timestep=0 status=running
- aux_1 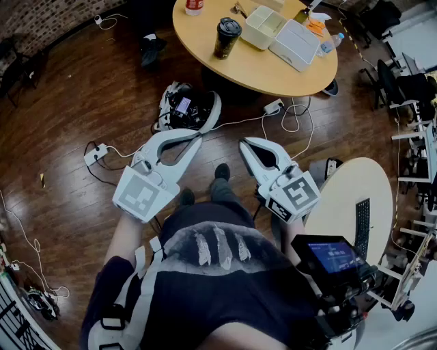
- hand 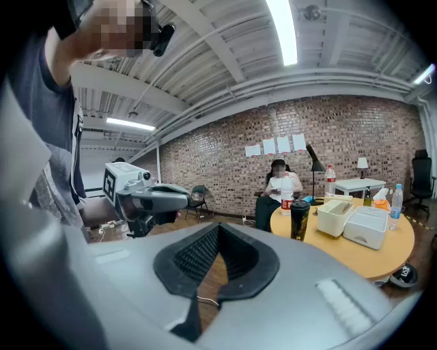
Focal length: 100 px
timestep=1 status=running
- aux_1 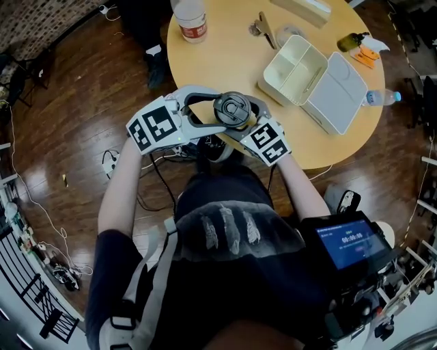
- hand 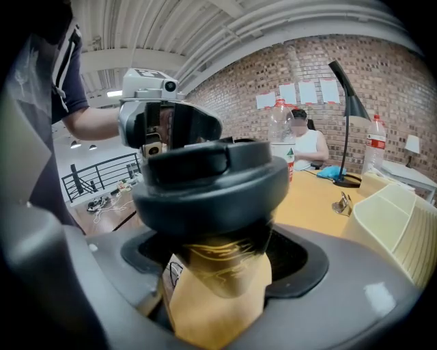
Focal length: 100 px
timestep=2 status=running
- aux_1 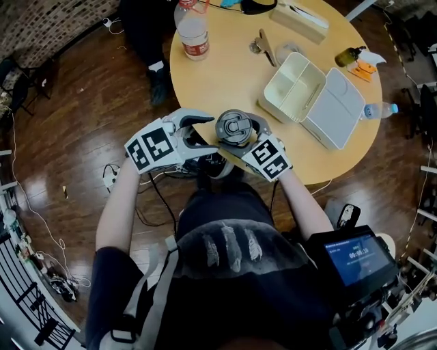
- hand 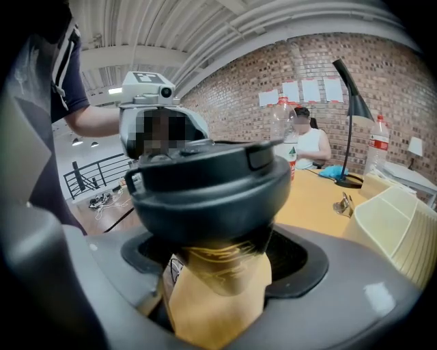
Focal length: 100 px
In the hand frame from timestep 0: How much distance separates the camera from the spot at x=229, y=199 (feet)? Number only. 7.8
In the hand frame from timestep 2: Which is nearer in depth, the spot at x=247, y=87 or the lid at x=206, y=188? lid at x=206, y=188
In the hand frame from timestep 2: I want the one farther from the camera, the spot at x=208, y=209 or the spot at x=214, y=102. spot at x=214, y=102
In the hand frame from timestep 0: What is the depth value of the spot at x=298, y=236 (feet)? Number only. 1.2
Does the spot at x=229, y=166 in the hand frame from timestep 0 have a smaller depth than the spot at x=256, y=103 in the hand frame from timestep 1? No
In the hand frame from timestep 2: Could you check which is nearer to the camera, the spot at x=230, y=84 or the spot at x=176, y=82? spot at x=230, y=84
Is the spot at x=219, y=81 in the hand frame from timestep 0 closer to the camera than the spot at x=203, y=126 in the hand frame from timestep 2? No
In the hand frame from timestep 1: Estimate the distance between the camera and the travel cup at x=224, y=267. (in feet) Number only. 0.2
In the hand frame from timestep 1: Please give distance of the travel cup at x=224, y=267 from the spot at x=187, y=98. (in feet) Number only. 11.3
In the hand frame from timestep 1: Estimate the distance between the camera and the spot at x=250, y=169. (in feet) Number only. 0.2
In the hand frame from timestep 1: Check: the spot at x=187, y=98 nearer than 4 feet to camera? No
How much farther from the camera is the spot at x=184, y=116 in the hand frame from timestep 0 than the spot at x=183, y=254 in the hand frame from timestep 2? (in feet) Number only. 7.9
